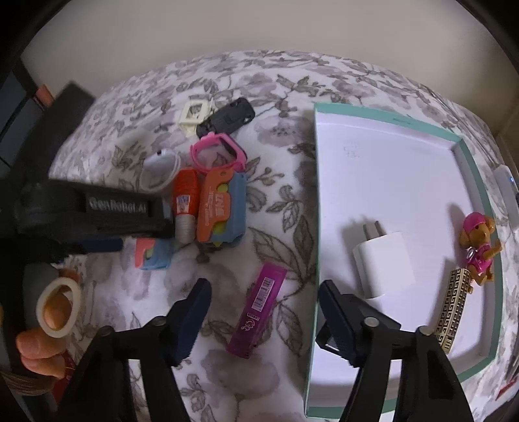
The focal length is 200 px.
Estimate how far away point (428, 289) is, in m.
0.127
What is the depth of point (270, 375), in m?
0.127
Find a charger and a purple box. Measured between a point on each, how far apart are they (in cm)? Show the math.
Charger: pixel (384, 263), depth ~ 11.9 cm
Purple box: pixel (256, 312), depth ~ 13.8 cm
Difference in the image plane ~ 9.7 cm
Depth difference = 13.8 - 11.9 = 1.9 cm
Distance = sqrt(difference in the image plane**2 + depth difference**2) = sqrt(9.7**2 + 1.9**2) = 9.9 cm
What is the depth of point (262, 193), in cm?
18.3
